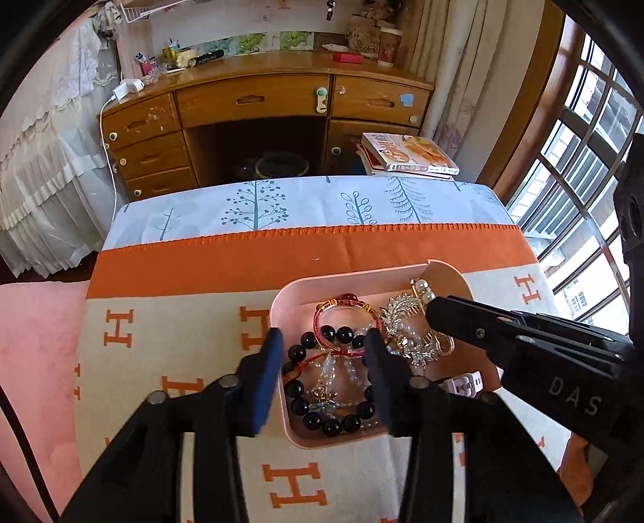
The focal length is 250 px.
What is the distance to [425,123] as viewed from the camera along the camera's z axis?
0.707 meters

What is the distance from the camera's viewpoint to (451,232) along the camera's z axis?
0.982 ft

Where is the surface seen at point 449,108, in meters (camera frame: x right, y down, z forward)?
(0.450, -0.575, 0.631)

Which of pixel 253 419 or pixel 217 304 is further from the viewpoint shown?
pixel 217 304

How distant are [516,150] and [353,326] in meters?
0.737

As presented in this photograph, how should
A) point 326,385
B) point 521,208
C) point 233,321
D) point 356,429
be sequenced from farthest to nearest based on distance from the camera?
point 521,208 → point 233,321 → point 326,385 → point 356,429

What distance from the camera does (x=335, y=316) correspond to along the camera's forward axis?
0.751ft

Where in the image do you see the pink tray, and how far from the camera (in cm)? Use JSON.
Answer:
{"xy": [281, 305], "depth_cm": 19.8}

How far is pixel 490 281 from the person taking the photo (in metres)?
0.262

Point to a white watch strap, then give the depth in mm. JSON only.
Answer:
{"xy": [462, 381], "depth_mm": 146}

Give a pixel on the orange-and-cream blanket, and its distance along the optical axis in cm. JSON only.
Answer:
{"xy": [181, 322], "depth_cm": 21.6}

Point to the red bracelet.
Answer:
[342,317]

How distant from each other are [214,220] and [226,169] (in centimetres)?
90.1

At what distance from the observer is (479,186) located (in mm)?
377

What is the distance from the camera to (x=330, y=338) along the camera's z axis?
7.98 inches

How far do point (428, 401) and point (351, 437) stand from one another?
0.358 ft

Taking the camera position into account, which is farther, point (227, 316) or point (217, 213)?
point (217, 213)

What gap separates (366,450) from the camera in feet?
0.548

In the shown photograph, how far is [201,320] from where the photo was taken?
219mm

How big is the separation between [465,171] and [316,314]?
0.860m

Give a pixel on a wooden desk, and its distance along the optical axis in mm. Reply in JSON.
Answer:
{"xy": [257, 100], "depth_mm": 615}

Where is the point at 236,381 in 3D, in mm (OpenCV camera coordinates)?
(-29, 37, 76)

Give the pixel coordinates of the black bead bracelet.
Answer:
(305, 406)
